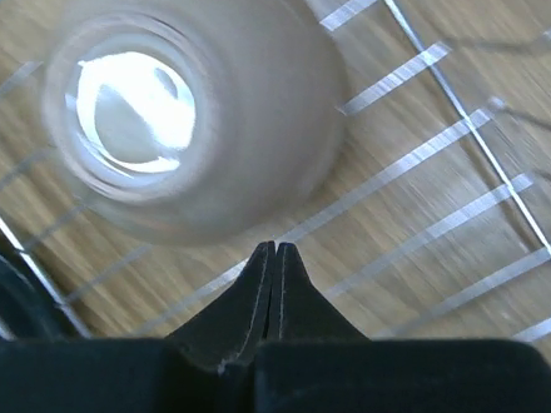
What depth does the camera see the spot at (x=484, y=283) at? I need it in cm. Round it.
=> 22 centimeters
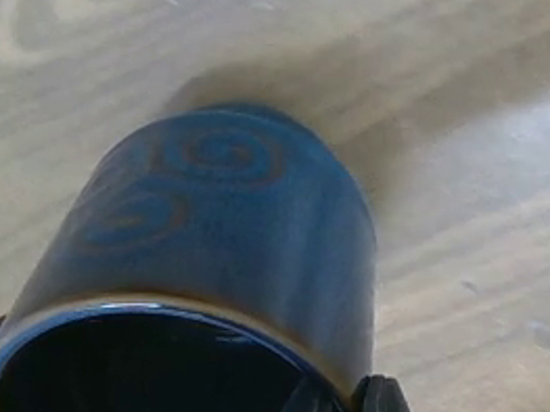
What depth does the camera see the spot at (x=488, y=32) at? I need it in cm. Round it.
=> 17 centimeters
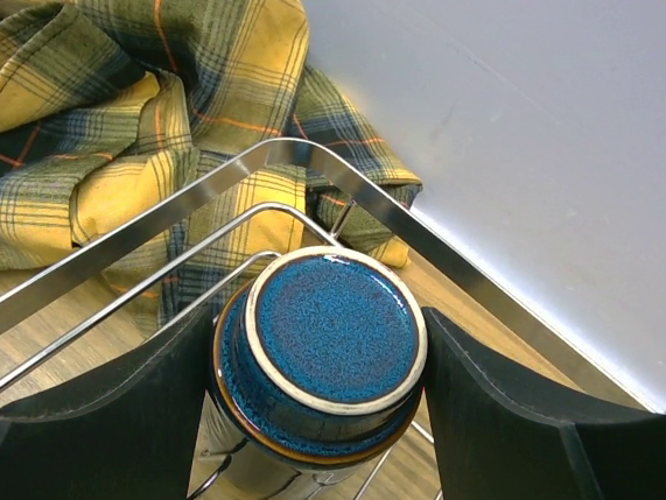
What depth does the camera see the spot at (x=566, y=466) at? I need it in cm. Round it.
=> 5 centimeters
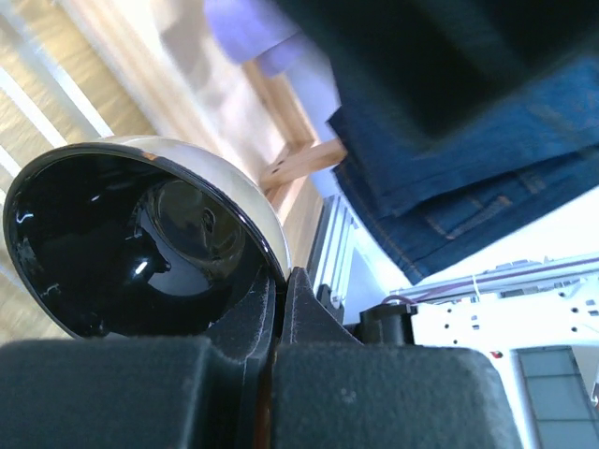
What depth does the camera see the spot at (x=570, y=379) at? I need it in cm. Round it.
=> 191 centimeters
